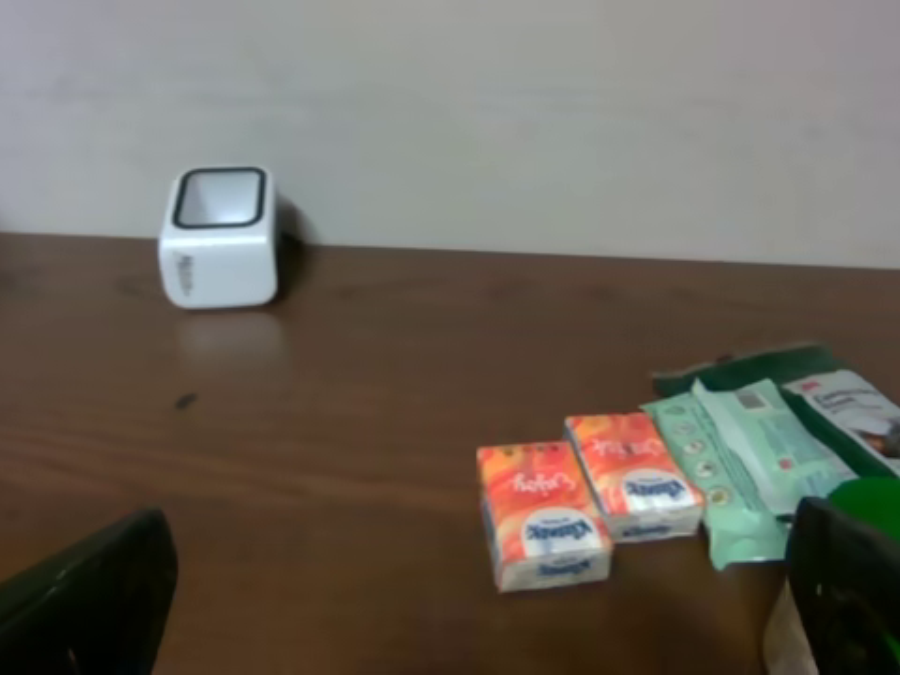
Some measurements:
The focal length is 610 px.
The Euclidean distance from the gripper fingertips to the orange pack seen at (544, 525) is 196mm.
